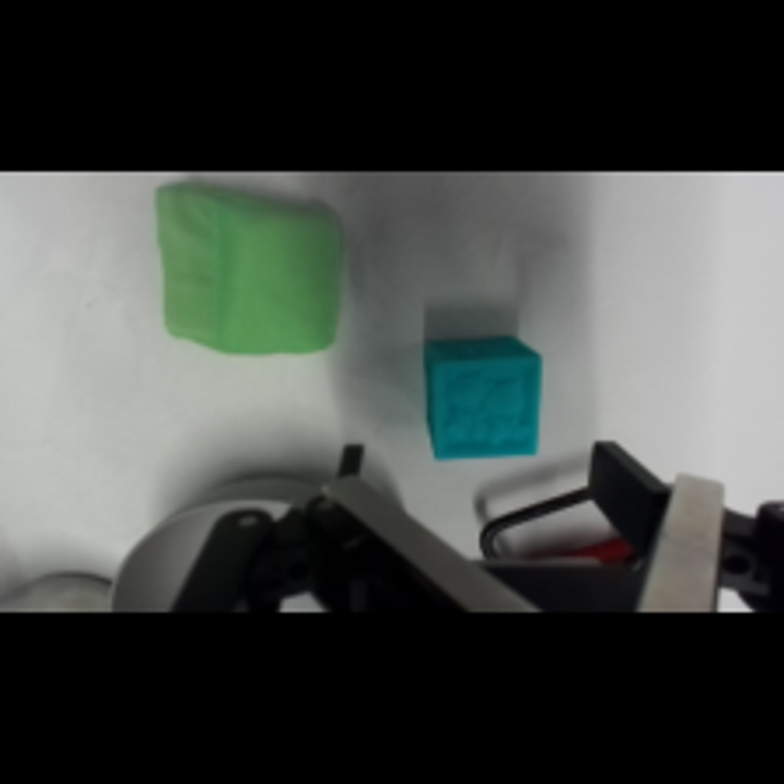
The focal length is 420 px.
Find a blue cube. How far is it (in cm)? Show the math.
Position in the image: (484, 397)
Edges: (428, 399), (540, 399)
Apparent size = 540 - 428 = 112 px
Actual size ≈ 5.8 cm
Distance = focal length * actual size / apparent size = 420 * 5.8 / 112 = 21.8 cm
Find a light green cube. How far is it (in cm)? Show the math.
Position in the image: (243, 274)
Edges: (166, 269), (341, 269)
Apparent size = 341 - 166 = 175 px
Actual size ≈ 9.1 cm
Distance = focal length * actual size / apparent size = 420 * 9.1 / 175 = 21.8 cm
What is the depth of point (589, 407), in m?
0.27
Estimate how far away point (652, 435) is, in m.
0.27
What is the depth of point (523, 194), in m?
0.23
